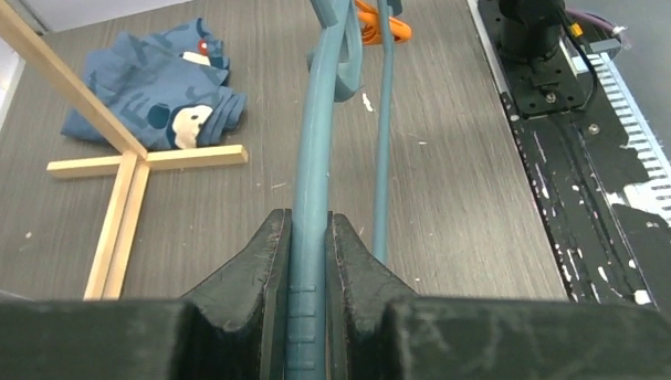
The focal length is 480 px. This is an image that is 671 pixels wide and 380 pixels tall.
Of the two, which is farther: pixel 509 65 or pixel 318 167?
pixel 509 65

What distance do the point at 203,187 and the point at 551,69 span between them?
427mm

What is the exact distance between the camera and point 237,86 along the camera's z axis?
64.6 centimetres

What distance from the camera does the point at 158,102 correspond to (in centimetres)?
60.3

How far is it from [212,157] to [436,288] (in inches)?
11.69

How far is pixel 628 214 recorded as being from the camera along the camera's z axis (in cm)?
46.4

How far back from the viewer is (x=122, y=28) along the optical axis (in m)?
0.76

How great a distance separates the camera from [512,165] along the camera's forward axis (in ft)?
1.69

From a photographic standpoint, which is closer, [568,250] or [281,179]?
[568,250]

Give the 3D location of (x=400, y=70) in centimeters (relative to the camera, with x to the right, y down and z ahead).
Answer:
(8.2, -15.3, 60.7)

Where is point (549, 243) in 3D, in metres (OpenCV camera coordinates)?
(0.205, 0.051, 0.472)

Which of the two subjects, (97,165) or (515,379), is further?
(97,165)

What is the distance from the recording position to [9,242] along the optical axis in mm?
588

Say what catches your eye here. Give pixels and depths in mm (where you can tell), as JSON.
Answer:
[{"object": "teal hanger", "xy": [320, 107]}, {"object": "blue cartoon-face garment", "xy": [159, 111], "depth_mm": 597}]

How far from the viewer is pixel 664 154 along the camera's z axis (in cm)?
48.7

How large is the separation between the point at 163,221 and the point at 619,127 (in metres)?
0.52

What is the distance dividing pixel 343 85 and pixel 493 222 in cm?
35.0

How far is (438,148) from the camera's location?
0.54 metres
